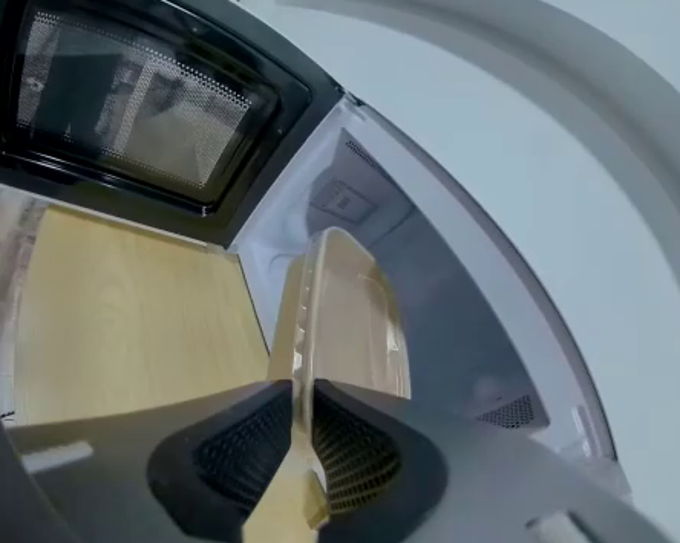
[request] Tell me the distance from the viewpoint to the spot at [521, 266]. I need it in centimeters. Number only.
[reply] 11.6
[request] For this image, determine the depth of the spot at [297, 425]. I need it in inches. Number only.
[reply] 4.1
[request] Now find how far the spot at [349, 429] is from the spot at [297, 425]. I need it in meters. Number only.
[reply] 0.040
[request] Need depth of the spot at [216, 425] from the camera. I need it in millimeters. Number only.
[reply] 57
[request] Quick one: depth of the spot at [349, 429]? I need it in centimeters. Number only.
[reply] 8.0
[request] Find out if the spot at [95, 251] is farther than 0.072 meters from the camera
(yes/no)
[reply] Yes
